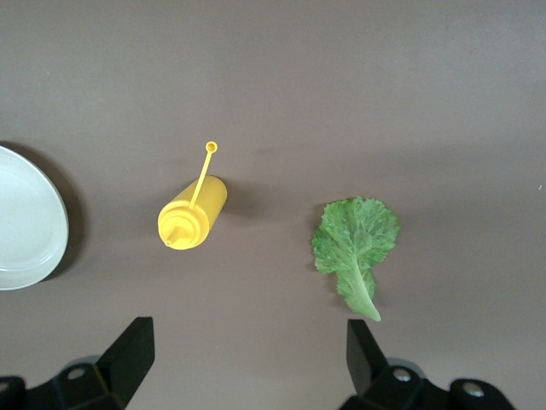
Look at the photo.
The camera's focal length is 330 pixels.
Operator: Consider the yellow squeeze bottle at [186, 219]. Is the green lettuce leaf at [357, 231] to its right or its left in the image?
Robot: right
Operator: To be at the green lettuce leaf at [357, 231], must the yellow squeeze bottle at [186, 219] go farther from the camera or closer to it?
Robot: farther
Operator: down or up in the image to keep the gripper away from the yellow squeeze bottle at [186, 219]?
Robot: down
